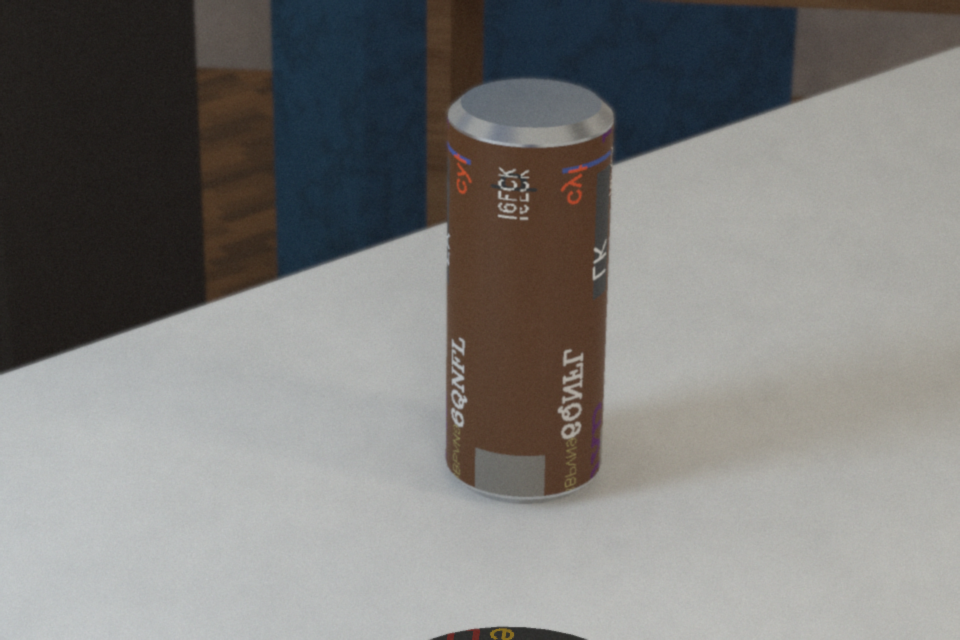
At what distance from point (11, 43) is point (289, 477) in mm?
1381

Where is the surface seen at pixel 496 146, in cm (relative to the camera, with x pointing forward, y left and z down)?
(75.1, -0.5, -5.4)

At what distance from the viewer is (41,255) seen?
222.4 centimetres

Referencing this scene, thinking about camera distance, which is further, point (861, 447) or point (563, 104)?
point (861, 447)

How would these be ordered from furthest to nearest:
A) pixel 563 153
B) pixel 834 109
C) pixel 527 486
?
pixel 834 109, pixel 527 486, pixel 563 153

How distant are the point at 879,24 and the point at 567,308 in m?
2.488

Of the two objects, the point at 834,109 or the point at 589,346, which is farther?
the point at 834,109

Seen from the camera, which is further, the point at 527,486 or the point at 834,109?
the point at 834,109

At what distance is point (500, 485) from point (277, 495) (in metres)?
0.075

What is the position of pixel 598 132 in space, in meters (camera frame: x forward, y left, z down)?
(0.757, -0.037, -0.059)

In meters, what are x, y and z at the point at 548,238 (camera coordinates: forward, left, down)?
(0.762, -0.022, -0.026)

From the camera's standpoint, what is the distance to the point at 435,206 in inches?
67.82

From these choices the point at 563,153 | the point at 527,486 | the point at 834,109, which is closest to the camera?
the point at 563,153

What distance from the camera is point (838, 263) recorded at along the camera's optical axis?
0.988 metres

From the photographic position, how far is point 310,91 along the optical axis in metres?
2.455

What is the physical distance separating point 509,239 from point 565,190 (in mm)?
24

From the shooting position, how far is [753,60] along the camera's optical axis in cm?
278.4

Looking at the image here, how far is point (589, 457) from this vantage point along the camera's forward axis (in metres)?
0.808

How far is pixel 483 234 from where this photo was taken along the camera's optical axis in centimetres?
76.6

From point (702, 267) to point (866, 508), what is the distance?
0.199 meters

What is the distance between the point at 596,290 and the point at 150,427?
17.6cm

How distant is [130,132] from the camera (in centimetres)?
224.7

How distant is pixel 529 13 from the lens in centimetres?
250.9
